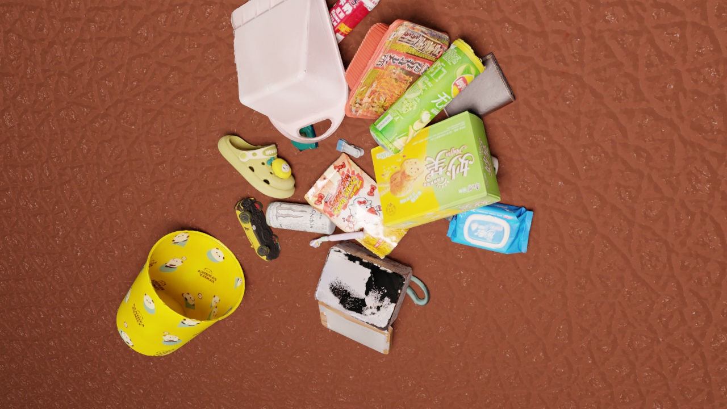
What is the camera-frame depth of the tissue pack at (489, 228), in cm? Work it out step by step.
Edges: (449, 222), (528, 236)
Physical size parallel to the image plane ≈ 15.7 cm
Apparent size = sqrt((528 - 449)^2 + (236 - 222)^2) = 80 px
Focal length ≈ 520 px
Distance from the camera = focal length * physical size / apparent size = 520 * 15.7 / 80 = 102.0 cm
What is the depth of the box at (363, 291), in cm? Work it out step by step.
Edges: (373, 254), (344, 336)
Physical size parallel to the image plane ≈ 19.0 cm
Apparent size = sqrt((373 - 344)^2 + (336 - 254)^2) = 87 px
Distance from the camera = focal length * physical size / apparent size = 520 * 19.0 / 87 = 113.6 cm
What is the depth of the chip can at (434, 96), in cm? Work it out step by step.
Edges: (379, 145), (473, 51)
Physical size parallel to the image plane ≈ 23.2 cm
Apparent size = sqrt((473 - 379)^2 + (145 - 51)^2) = 133 px
Distance from the camera = focal length * physical size / apparent size = 520 * 23.2 / 133 = 90.7 cm
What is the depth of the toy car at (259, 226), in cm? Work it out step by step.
Edges: (243, 198), (272, 260)
Physical size parallel to the image plane ≈ 15.3 cm
Apparent size = sqrt((272 - 243)^2 + (260 - 198)^2) = 68 px
Distance from the camera = focal length * physical size / apparent size = 520 * 15.3 / 68 = 117.0 cm
